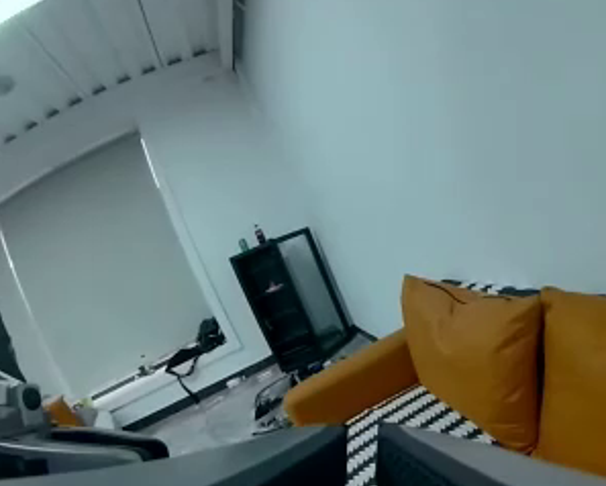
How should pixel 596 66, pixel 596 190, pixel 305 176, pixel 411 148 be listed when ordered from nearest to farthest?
1. pixel 596 66
2. pixel 596 190
3. pixel 411 148
4. pixel 305 176

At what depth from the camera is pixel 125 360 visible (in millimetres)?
2748

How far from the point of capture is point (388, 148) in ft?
3.41

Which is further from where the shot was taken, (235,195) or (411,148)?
(235,195)

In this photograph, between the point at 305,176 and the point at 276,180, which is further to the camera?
the point at 276,180

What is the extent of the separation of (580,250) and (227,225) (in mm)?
2652

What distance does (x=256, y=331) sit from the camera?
2775 mm

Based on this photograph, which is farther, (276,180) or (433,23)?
(276,180)

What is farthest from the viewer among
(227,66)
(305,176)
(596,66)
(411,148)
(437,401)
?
(227,66)

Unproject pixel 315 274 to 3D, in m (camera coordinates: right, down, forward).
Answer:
(0.100, 0.268, 2.602)

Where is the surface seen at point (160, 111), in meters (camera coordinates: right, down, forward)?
(-1.349, -1.223, 2.764)

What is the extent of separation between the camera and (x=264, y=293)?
8.213 ft

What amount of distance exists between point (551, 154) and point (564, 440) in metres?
0.53

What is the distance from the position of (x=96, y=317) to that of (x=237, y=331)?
140.2 cm

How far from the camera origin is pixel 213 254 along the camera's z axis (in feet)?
9.11

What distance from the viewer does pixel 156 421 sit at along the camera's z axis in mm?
2565

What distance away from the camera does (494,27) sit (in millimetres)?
468

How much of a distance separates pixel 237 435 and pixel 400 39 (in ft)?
7.21

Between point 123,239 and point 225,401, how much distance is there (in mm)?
1749

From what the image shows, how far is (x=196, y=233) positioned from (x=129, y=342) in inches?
48.80

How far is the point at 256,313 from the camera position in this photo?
2446 mm

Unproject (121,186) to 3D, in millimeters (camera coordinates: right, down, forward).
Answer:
(-1746, -554, 2854)

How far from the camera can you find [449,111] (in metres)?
0.69
